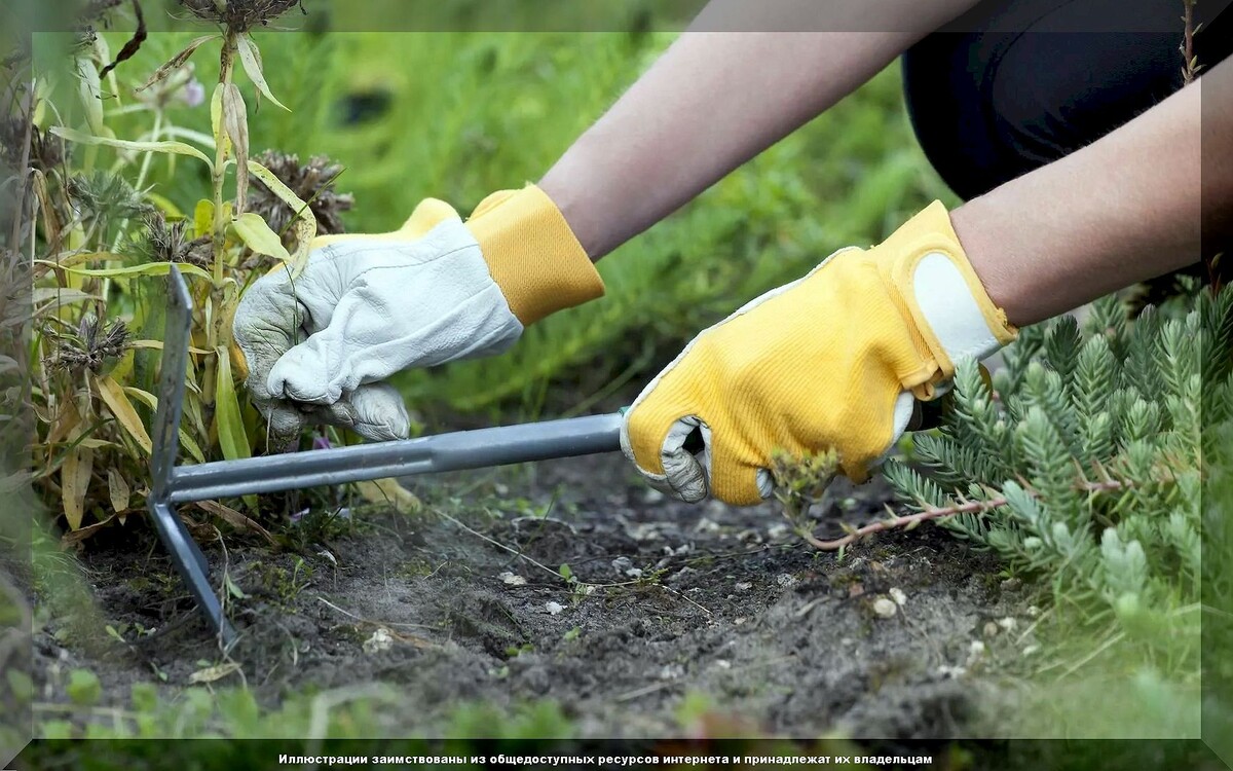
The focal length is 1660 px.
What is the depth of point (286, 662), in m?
0.654
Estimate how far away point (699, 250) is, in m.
1.068
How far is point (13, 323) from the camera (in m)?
0.680
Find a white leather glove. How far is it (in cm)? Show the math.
Location: (403, 309)
Opposite edges: (248, 380), (569, 235)
Span in the image = √((569 − 248)² + (380 − 235)²) = 352 px
Real span ≈ 16.1 cm
Distance = focal length × real span ÷ span in the image = 1660 × 16.1 ÷ 352 = 75.9 cm
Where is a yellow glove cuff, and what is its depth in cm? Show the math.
Location: (532, 253)
Opposite edges: (489, 195), (572, 306)
Span in the image = √((572 − 489)² + (306 − 195)²) = 139 px
Real span ≈ 6.5 cm
Distance = focal length × real span ÷ span in the image = 1660 × 6.5 ÷ 139 = 77.6 cm
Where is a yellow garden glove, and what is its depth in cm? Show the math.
Location: (818, 365)
Opposite edges: (636, 465), (973, 277)
Span in the image = √((973 − 636)² + (465 − 277)²) = 386 px
Real span ≈ 16.3 cm
Distance = focal length × real span ÷ span in the image = 1660 × 16.3 ÷ 386 = 70.1 cm
